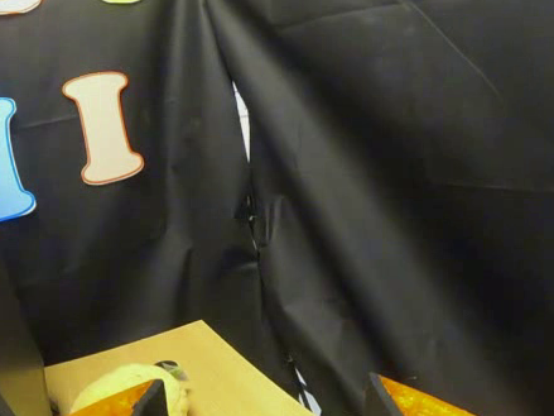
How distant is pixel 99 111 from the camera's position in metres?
0.871

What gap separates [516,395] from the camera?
56.4cm

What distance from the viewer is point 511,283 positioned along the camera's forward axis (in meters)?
0.561

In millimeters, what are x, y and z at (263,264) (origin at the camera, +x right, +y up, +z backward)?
(-34, -163, -998)

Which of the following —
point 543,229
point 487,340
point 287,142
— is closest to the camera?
point 543,229

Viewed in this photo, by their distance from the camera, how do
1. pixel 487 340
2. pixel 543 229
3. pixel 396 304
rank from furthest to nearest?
1. pixel 396 304
2. pixel 487 340
3. pixel 543 229

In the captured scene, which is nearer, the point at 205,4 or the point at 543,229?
the point at 543,229

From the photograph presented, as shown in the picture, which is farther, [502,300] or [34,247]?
[34,247]

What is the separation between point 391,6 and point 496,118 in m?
0.290

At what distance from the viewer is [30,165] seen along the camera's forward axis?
75.7cm

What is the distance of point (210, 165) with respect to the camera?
3.296 ft

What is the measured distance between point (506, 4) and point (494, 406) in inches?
30.85

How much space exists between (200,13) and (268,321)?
3.218 ft

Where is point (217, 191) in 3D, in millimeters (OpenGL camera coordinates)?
(-150, 47, -1003)

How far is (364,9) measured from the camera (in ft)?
2.134

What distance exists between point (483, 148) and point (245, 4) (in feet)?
2.296

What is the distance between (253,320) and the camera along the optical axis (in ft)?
3.312

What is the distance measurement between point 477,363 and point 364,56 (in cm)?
67.4

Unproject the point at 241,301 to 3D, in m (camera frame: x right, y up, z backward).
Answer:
(-0.091, -0.277, -1.016)

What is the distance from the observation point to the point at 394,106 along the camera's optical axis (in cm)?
65.8

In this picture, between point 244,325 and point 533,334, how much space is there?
0.711 meters

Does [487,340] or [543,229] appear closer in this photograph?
[543,229]

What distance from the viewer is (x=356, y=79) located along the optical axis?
0.701 meters
